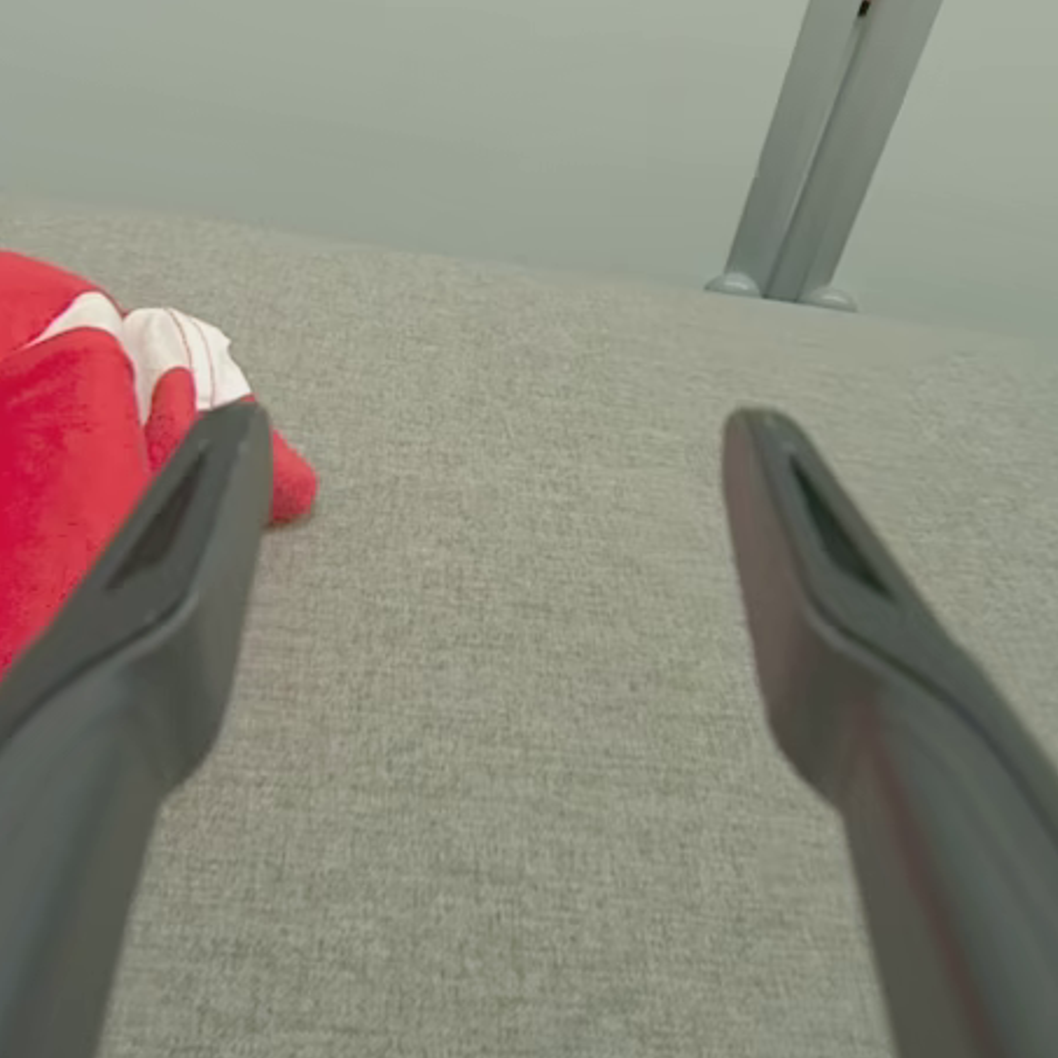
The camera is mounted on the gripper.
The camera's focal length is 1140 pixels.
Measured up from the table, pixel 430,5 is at zero centimetres.
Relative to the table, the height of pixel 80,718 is thirteen centimetres.
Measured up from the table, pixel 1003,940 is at thirteen centimetres.
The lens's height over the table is nineteen centimetres.
